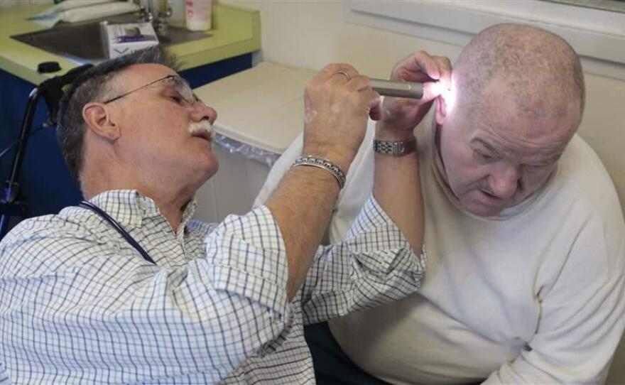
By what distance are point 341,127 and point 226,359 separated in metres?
0.43

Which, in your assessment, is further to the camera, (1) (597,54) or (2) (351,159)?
(1) (597,54)

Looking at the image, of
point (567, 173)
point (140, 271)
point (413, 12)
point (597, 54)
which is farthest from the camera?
point (413, 12)

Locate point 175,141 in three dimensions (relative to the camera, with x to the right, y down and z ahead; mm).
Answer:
(-268, -100, 1211)

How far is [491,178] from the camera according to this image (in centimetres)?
108

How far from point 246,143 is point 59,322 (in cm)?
96

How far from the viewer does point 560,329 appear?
116 cm

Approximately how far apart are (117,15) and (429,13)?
4.79ft

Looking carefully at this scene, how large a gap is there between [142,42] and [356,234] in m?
1.24

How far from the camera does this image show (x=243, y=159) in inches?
73.9

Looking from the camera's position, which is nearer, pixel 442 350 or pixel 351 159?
pixel 351 159

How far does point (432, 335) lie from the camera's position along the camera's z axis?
52.4 inches

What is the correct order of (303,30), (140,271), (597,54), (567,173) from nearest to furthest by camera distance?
(140,271)
(567,173)
(597,54)
(303,30)

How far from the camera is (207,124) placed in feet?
4.26

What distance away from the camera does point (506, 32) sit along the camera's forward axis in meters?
1.03

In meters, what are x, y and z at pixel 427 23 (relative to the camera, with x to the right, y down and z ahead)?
(0.33, -0.48, 1.76)

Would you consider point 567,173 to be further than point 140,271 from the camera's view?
Yes

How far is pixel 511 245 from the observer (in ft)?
3.98

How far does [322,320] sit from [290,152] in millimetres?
413

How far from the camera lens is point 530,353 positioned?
122 centimetres

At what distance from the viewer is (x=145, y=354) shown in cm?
90

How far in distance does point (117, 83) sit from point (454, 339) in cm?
88

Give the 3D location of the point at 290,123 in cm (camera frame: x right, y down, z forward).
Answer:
(-7, -21, 186)
